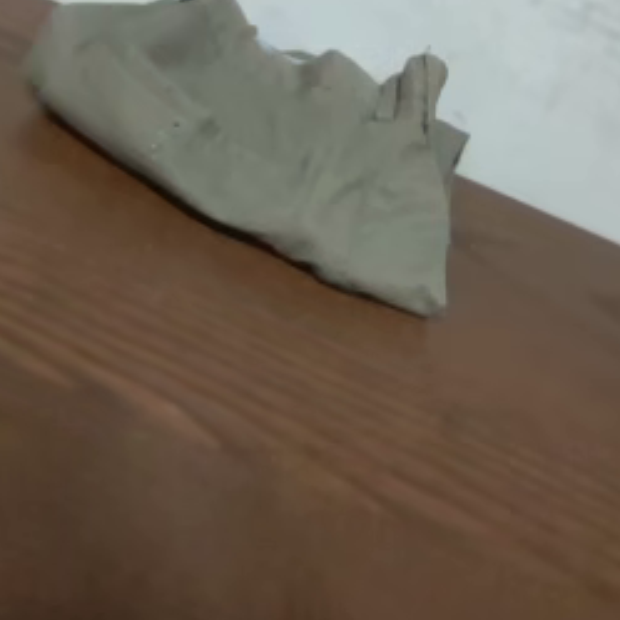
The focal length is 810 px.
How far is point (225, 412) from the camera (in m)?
0.342
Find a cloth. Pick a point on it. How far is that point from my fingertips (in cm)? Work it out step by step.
Where the fingertips would meet: at (348, 542), depth ≈ 9.5 cm
Cloth: at (305, 150), depth ≈ 46.3 cm
Ahead = object depth - fingertip depth = 46.3 - 9.5 = 36.8 cm
Right of the fingertips ≈ -2.9 cm
Down from the fingertips ≈ -9.4 cm
Total distance = √(ahead² + right² + down²) = √(36.8² + (-2.9)² + (-9.4)²) = 38.1 cm
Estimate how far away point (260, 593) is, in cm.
27.9
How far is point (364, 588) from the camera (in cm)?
29.6
